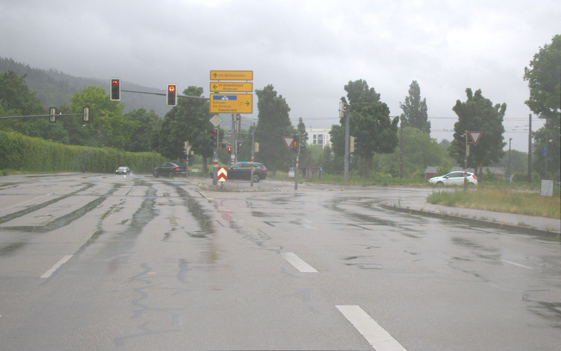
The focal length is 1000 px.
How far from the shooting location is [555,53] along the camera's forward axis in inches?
2108

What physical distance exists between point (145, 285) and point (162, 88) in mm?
48418

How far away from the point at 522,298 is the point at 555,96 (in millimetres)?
43041

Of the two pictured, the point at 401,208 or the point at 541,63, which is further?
the point at 541,63

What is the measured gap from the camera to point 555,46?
2103 inches

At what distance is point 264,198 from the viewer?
198 ft

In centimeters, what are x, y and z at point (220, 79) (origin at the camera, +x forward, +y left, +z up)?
(6021, 351, 553)

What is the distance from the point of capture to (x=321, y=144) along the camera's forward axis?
197ft

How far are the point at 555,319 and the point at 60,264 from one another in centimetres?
730

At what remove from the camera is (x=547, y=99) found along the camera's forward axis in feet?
174

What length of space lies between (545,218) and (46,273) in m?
18.2

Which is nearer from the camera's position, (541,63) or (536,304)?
(536,304)

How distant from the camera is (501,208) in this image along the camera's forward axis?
3271cm

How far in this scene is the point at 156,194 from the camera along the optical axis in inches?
2357

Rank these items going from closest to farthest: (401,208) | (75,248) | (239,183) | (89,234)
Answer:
(75,248), (89,234), (401,208), (239,183)

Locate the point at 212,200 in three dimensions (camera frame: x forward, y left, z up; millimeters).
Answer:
(60311, 3961, -1715)

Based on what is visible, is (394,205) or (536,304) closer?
(536,304)

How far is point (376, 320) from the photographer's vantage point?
9.78 m

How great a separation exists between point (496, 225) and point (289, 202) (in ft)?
112

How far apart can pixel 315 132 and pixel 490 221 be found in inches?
1301

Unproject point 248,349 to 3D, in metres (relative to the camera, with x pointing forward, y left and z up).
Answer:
(8.12, 0.24, -1.43)

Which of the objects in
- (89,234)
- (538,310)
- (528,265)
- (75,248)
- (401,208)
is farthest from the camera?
(401,208)

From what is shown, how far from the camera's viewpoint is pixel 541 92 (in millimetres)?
53091
